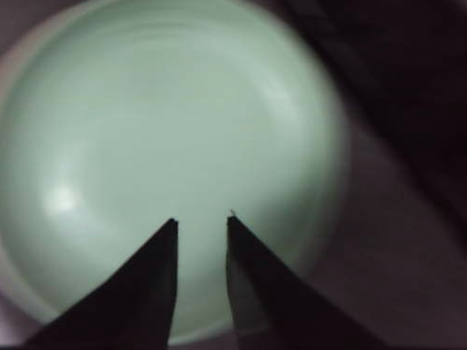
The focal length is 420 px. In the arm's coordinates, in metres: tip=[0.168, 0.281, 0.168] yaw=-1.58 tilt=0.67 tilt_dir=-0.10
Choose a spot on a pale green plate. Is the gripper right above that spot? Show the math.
Pale green plate: pixel (154, 104)
Where the gripper would land: (182, 247)
Gap right in the image ≈ -0.021 m
Gap up in the image ≈ 0.091 m
Image right, in the arm's axes = (cos(yaw), sin(yaw)) = (cos(-1.58), sin(-1.58)) = (-0.009, -1.000)
Image up, in the arm's axes = (-sin(yaw), cos(yaw)) = (1.000, -0.009)
Move = gap right × image right + gap up × image up = -0.021 × (-0.009, -1.000) + 0.091 × (1.000, -0.009) = (0.091, 0.020) m
Goal = tip + move = (0.168, 0.281) + (0.091, 0.020) = (0.259, 0.301) m
Length of the move = √(0.091² + 0.020²) = 0.093 m
Lined up (within 0.02 m)? 0.093 ≥ 0.02, so no
